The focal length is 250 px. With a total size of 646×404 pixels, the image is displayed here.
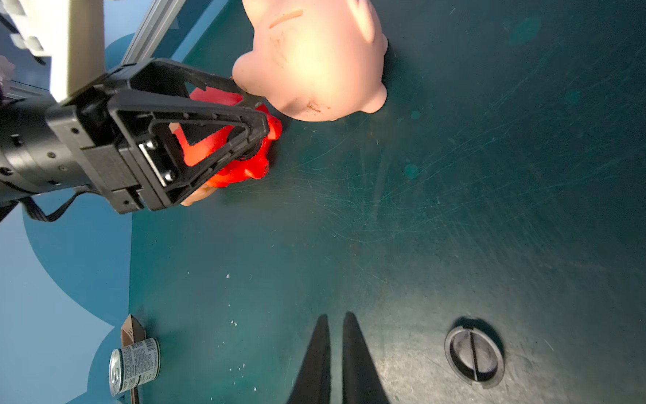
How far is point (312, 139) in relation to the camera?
0.938 feet

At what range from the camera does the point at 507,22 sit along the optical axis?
17.4 cm

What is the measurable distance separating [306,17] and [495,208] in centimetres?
18.6

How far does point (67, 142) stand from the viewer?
0.15 meters

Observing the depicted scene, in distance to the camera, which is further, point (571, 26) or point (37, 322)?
point (37, 322)

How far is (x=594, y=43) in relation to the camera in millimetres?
144

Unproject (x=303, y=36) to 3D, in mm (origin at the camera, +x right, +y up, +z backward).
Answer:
(-14, 114, -178)

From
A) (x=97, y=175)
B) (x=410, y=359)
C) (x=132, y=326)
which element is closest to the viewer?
(x=97, y=175)

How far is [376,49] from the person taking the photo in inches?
7.62

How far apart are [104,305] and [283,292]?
0.66m

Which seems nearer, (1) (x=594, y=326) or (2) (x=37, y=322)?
(1) (x=594, y=326)

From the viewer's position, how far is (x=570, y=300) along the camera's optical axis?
144 millimetres

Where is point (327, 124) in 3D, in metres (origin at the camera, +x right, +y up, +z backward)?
(0.005, 0.082, -0.274)

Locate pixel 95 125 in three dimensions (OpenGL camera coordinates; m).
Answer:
(-0.137, 0.043, -0.150)

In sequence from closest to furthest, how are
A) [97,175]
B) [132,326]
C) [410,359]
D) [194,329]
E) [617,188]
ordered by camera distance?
[617,188] < [97,175] < [410,359] < [194,329] < [132,326]

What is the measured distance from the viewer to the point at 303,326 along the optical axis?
0.895ft

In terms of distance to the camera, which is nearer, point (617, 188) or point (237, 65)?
point (617, 188)

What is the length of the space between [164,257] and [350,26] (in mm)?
553

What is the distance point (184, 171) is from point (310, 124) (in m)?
0.16

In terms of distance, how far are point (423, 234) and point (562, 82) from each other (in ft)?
0.42

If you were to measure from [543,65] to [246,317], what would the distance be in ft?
1.27

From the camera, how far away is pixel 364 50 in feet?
0.61

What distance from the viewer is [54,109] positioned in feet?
0.47
